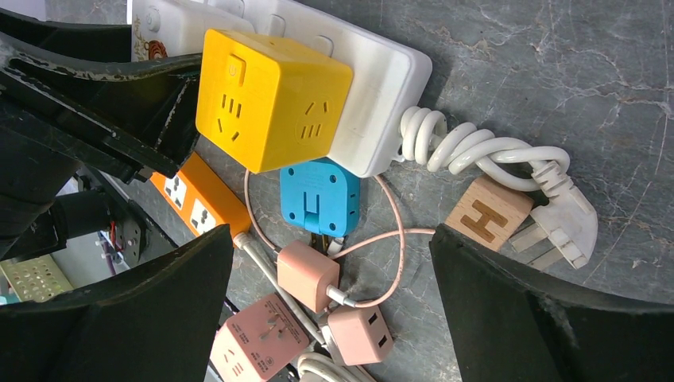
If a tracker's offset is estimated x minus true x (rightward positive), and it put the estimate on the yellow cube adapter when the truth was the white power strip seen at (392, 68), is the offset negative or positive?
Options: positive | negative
negative
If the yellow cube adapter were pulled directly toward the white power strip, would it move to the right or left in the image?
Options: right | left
right
